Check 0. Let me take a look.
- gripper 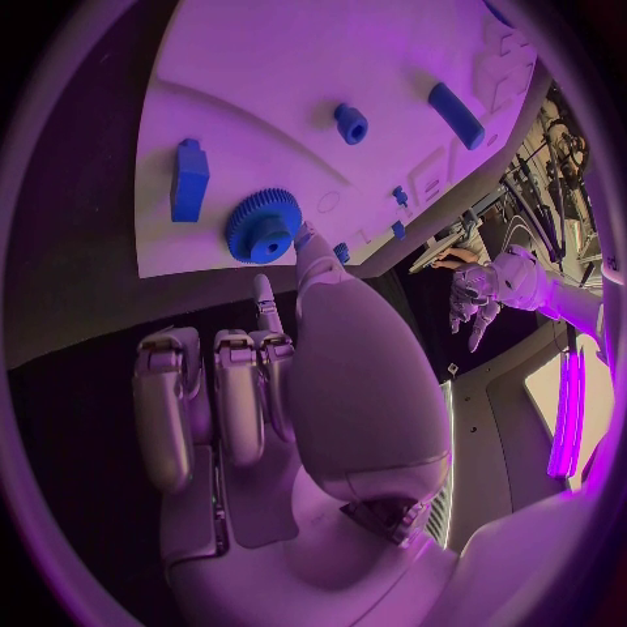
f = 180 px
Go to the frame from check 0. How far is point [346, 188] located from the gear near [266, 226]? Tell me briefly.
My estimate is 82 millimetres.
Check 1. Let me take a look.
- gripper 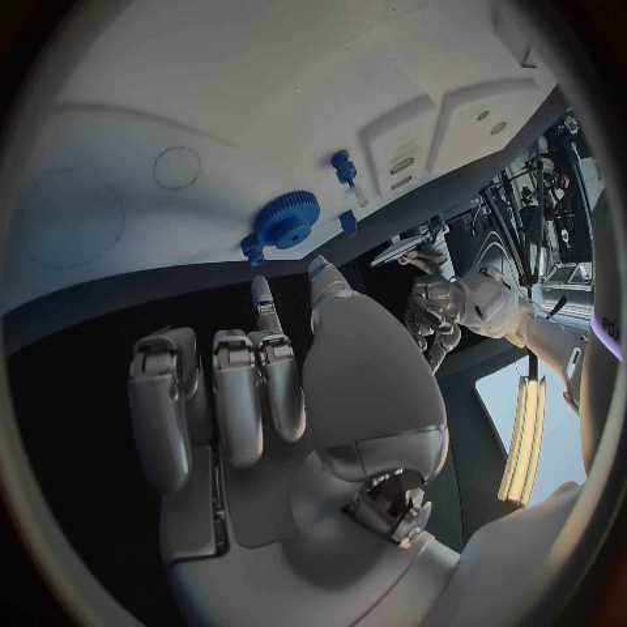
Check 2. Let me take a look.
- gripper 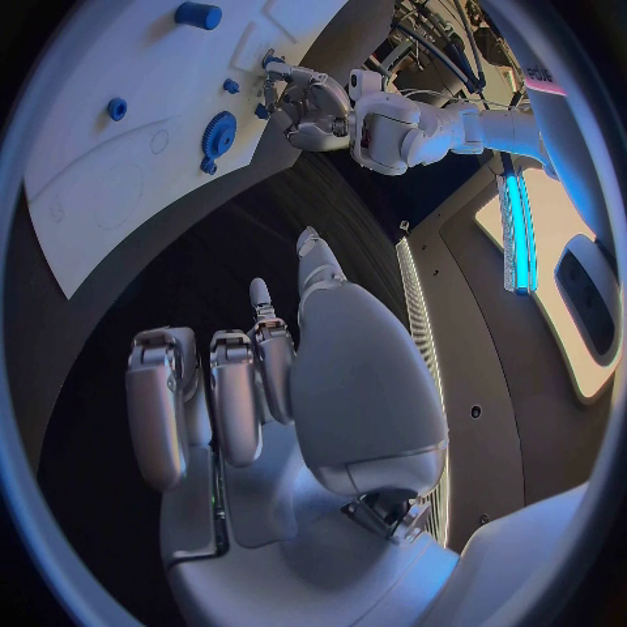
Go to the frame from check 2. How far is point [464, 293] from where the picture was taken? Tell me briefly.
Around 1211 millimetres.
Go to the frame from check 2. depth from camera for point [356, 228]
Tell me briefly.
Somewhere near 1705 millimetres.
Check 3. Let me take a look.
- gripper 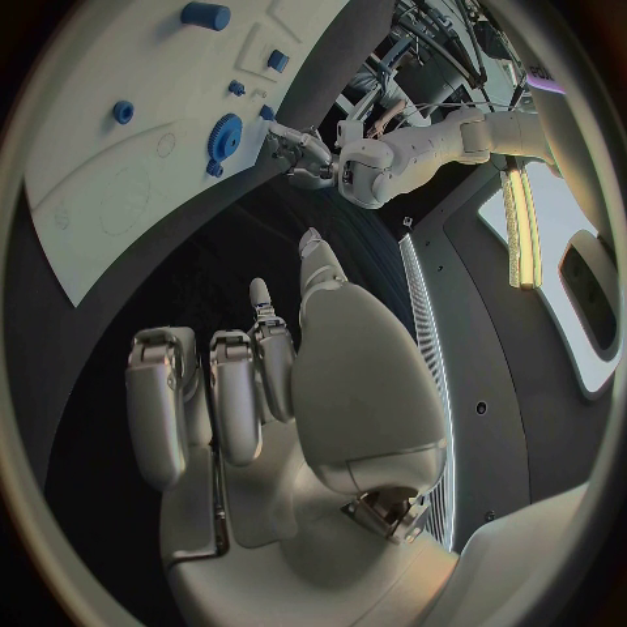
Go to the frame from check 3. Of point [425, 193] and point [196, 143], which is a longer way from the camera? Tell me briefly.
I think point [425, 193].
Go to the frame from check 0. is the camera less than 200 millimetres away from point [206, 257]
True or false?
true
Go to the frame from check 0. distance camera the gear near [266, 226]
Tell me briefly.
I'd say 106 millimetres.
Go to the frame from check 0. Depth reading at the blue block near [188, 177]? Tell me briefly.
Around 49 millimetres.
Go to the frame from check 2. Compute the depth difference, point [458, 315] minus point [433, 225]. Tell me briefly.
-887 millimetres.
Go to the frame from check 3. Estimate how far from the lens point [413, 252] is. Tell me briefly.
Depth: 2161 millimetres.
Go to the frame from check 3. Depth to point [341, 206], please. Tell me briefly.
That's 1581 millimetres.
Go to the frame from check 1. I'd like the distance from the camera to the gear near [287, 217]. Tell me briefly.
Maybe 130 millimetres.
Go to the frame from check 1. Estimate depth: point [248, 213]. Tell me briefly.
Close to 120 millimetres.
